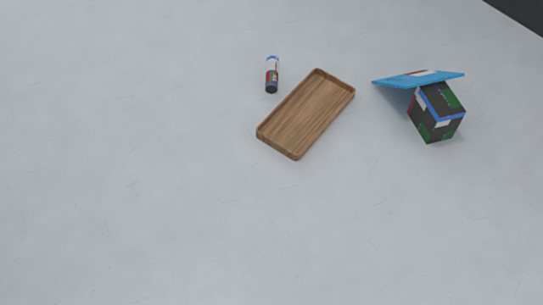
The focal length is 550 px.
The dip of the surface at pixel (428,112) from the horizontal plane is 90 deg.
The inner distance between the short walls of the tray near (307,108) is 15.0 cm.
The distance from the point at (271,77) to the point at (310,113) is 7.7 cm.
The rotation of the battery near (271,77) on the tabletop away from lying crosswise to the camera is 88 deg.
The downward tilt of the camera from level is 54 deg.
